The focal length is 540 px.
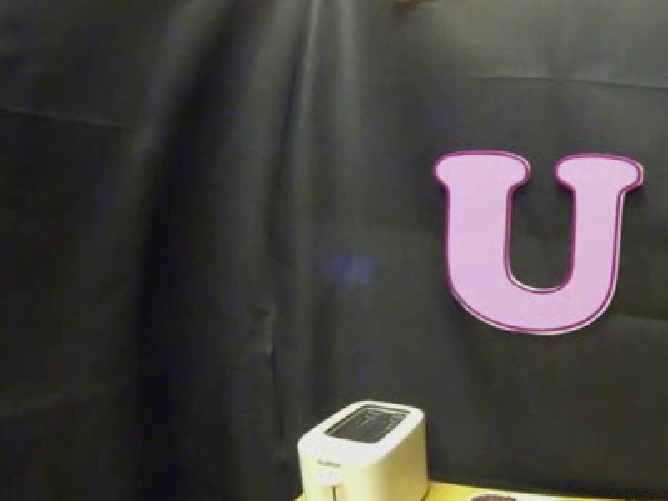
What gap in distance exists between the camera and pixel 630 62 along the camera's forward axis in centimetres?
63.4

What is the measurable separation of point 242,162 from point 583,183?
559 millimetres

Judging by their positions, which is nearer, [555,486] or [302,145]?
[555,486]

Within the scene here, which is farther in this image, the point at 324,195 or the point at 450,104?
the point at 324,195

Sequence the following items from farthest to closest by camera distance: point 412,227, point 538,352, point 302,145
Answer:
point 302,145 → point 412,227 → point 538,352

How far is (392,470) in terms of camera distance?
64.0 cm

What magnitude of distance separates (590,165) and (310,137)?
468mm

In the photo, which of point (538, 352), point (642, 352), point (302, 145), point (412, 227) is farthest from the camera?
point (302, 145)

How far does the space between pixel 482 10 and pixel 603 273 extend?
515 millimetres

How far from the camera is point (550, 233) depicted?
0.694 meters

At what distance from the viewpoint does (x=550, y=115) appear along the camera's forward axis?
2.283ft

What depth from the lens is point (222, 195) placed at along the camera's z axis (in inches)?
34.98

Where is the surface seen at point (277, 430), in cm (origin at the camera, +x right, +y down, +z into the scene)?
(-12.3, 35.0, 90.8)

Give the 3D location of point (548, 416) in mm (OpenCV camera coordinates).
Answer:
(303, 283, 701)

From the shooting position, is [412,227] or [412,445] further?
[412,227]

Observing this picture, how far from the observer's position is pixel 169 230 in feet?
2.703

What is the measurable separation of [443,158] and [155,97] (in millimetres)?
475

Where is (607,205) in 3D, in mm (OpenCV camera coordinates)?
(365, -75, 649)

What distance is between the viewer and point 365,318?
85.1 cm

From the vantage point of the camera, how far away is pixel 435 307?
78.9 cm

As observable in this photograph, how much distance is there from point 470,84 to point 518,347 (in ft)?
1.506

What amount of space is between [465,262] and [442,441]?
33.0cm

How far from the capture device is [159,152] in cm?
79.5
